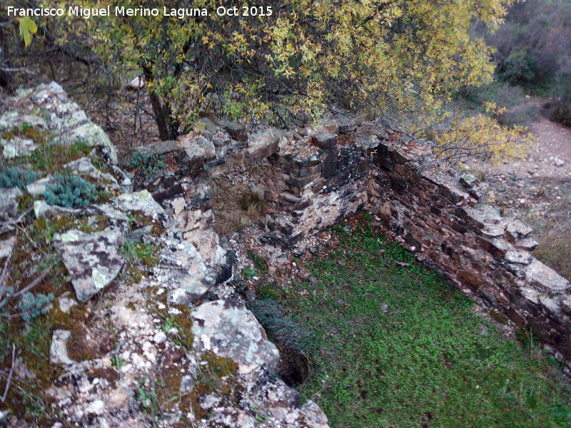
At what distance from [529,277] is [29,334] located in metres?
5.36

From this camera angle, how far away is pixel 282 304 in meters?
5.23

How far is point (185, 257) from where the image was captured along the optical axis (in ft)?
8.79

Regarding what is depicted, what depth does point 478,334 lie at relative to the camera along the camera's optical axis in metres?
4.89

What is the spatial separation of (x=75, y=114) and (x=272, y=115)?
2847 millimetres

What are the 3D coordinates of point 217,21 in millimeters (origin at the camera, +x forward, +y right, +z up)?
(4859, -865, 2450)

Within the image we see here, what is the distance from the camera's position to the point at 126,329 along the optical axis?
2115mm

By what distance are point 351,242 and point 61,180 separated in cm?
472

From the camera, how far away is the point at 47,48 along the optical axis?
5.16m

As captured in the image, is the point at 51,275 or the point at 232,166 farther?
the point at 232,166

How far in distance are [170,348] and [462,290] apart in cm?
479

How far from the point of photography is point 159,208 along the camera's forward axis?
119 inches

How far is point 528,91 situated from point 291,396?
55.0ft

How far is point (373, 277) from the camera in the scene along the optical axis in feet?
19.0

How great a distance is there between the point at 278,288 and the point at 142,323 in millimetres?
3513

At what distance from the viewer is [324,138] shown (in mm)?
5832

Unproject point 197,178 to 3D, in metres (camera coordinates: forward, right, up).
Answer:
(4.96, -1.14, 0.46)

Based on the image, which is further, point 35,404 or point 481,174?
point 481,174

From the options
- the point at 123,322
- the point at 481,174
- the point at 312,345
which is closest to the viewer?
the point at 123,322

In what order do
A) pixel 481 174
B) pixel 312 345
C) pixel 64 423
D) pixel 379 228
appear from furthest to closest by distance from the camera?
pixel 481 174, pixel 379 228, pixel 312 345, pixel 64 423

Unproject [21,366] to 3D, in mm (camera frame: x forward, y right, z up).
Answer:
(1838, -1269, -731)

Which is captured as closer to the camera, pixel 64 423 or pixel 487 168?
pixel 64 423

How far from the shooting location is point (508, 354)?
15.1 ft
